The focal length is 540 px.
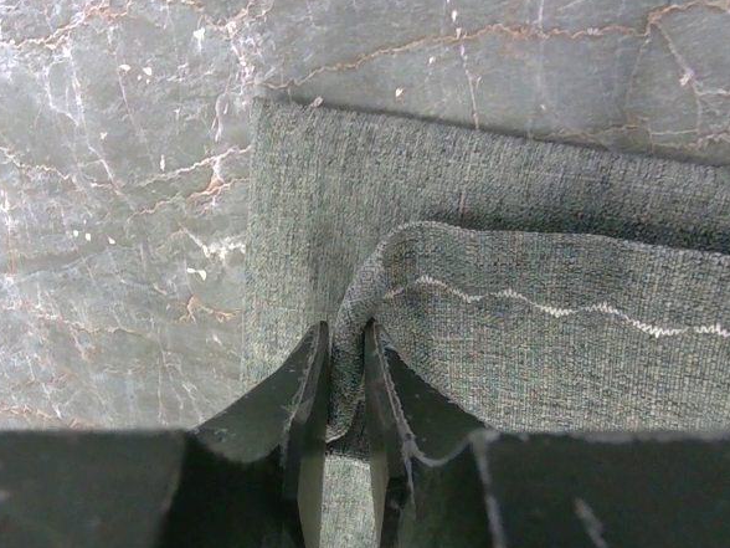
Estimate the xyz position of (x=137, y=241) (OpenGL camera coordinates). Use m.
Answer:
(-0.091, 0.013, -0.212)

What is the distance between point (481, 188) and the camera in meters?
0.147

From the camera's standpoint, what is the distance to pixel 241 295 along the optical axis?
198 millimetres

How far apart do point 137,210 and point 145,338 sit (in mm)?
55

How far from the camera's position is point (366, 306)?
0.163m

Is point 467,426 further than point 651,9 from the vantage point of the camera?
No

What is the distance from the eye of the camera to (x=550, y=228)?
0.146 meters

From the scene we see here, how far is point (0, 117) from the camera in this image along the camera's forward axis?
0.225 metres

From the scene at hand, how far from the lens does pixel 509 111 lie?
14.4cm

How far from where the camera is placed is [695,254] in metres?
0.130

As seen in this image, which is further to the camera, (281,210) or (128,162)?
(128,162)

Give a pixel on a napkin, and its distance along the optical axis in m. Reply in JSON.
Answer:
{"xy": [599, 261], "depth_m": 0.141}

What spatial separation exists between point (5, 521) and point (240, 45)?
16.6 cm

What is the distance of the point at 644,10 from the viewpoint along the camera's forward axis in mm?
126

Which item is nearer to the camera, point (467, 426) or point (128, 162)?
point (467, 426)

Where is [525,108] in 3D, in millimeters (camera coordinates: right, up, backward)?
(42, 44, -142)

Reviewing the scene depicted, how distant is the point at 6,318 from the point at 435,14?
24.9cm

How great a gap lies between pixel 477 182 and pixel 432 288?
34 mm
